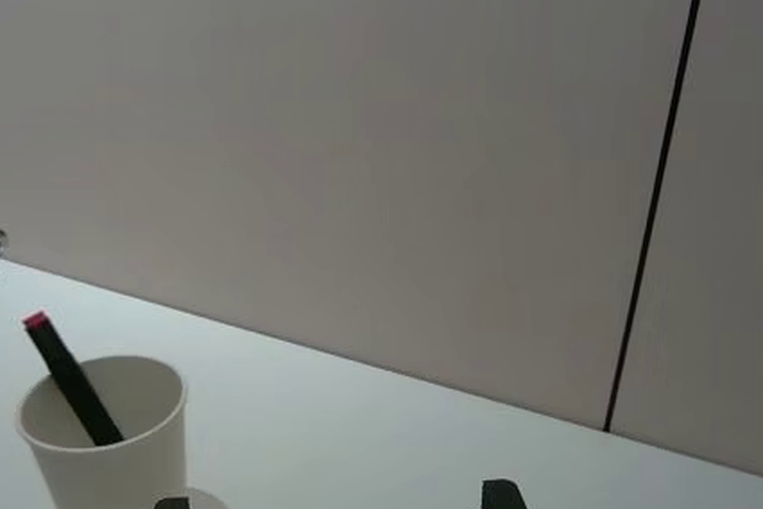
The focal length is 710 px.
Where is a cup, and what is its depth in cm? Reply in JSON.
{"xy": [106, 486], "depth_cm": 35.8}
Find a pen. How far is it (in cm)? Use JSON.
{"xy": [79, 393], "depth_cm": 38.8}
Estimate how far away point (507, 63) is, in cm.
44.0
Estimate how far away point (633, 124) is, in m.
0.420
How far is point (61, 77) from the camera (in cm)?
63.5
